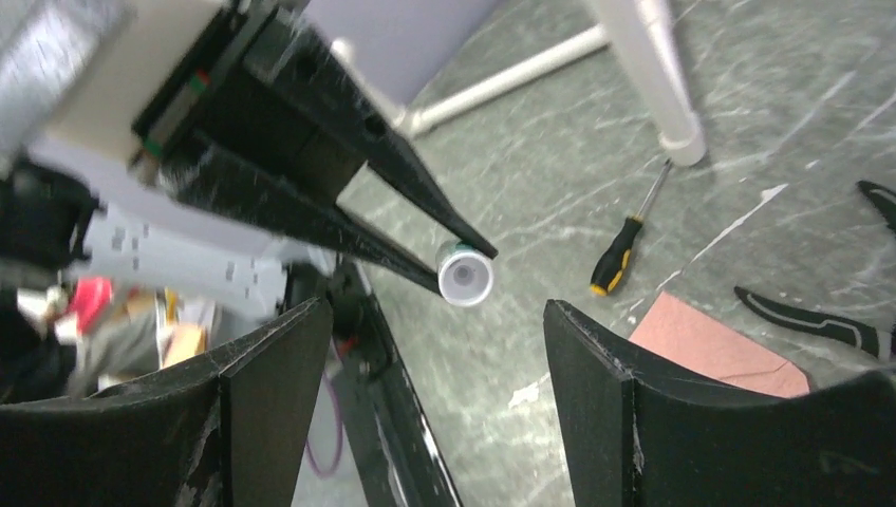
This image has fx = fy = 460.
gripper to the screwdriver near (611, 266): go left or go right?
Right

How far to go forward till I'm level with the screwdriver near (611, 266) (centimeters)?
19 cm

